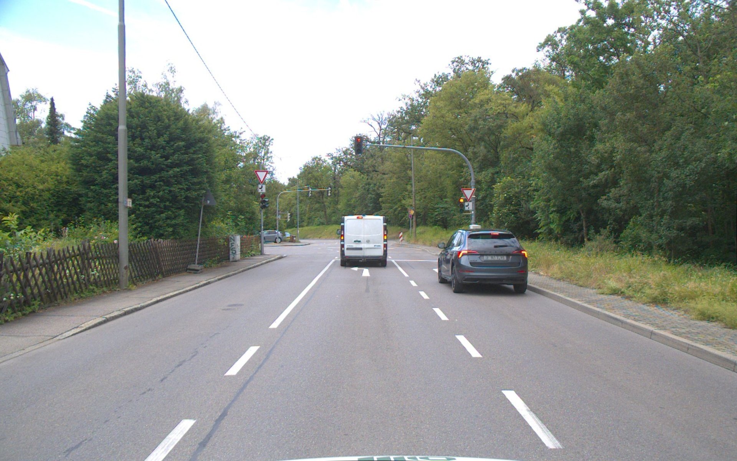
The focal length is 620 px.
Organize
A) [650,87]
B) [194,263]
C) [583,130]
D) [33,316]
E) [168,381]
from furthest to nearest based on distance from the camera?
[583,130]
[650,87]
[194,263]
[33,316]
[168,381]

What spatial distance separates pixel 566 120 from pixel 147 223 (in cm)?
1917

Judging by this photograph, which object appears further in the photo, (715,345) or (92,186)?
(92,186)

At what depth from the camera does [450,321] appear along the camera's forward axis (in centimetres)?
1053

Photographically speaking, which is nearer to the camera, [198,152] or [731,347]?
[731,347]

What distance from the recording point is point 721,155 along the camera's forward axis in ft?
65.5

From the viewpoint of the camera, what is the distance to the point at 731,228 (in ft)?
85.6

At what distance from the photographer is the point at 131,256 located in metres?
15.5

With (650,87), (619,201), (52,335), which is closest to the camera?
(52,335)

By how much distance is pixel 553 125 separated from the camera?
96.0ft

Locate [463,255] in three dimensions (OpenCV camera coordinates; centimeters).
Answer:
(200, 61, 1400)

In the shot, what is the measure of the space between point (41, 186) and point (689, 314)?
712 inches

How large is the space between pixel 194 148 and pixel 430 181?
43.4 metres

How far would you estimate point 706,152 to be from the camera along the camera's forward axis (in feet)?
74.4

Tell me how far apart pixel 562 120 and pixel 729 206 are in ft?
29.2

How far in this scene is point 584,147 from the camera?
28.5 metres

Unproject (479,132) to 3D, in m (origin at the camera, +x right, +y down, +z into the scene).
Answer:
(7.31, -6.29, 43.29)

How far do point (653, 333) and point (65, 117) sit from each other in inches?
3105

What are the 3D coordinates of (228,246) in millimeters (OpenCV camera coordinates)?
(-5876, 747, 24960)

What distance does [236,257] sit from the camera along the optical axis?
27.1 metres

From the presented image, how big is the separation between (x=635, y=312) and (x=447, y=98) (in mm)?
41443

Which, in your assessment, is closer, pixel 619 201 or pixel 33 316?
pixel 33 316

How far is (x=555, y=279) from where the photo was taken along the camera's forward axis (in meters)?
17.2
